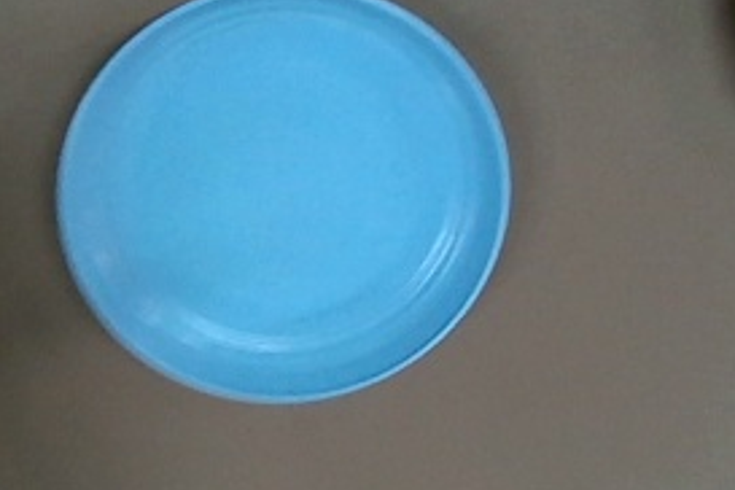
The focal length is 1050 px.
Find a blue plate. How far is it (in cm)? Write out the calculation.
Pixel: (284, 165)
Edge pixels: (57, 191), (510, 191)
Size in pixels = 510 - 57 = 453 px
Real size ≈ 20.3 cm
Distance = focal length · real size / size in pixels = 1050 · 20.3 / 453 = 47.1 cm
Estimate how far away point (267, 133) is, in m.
0.468
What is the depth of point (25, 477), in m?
0.538
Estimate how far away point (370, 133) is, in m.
0.469
